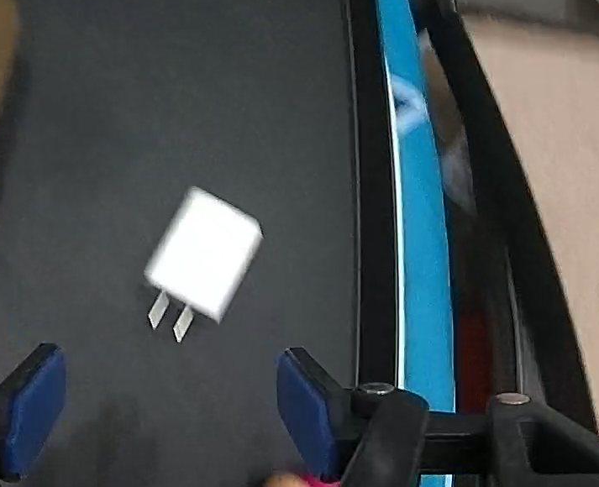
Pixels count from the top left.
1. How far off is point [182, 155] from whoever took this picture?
309 mm
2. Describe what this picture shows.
A white plug-in charger with two flat prongs lies on a dark surface between a gripper's blue-padded fingers, with a bright blue strip running along the right side.
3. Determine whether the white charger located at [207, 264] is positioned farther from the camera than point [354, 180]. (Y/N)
N
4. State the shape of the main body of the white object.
Roughly a rectangular block
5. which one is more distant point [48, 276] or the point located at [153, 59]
the point located at [153, 59]
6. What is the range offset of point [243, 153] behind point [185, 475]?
53 mm
